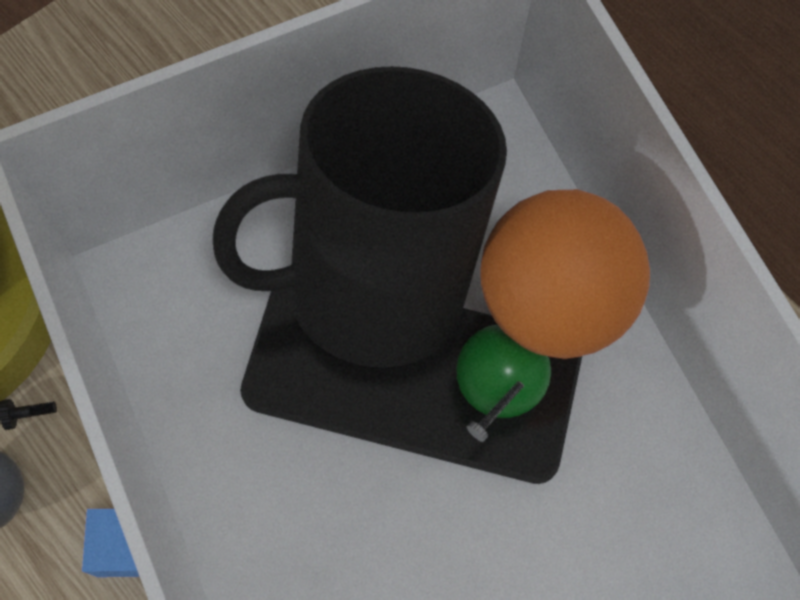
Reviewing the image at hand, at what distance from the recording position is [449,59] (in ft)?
1.719

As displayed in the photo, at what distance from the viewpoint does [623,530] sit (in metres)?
0.491

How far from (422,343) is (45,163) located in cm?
18.2

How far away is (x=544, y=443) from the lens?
1.629 feet

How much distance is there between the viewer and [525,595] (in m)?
0.481

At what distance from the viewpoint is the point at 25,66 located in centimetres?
57.4

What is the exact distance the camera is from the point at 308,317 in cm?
48.6

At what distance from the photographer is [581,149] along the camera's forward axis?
0.524m

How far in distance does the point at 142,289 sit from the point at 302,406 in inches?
4.05

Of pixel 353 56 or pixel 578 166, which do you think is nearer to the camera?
pixel 353 56

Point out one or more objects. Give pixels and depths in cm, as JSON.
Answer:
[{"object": "mug", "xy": [365, 252], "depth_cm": 42.5}]

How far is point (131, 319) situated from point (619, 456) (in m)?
0.246

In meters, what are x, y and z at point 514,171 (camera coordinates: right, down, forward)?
(0.060, -0.067, 0.554)

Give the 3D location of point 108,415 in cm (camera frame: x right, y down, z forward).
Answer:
(-11.5, 4.6, 41.8)

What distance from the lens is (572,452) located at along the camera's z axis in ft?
1.652

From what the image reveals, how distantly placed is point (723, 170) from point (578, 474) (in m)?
0.897

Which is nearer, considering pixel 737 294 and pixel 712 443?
pixel 737 294

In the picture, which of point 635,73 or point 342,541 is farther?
point 342,541
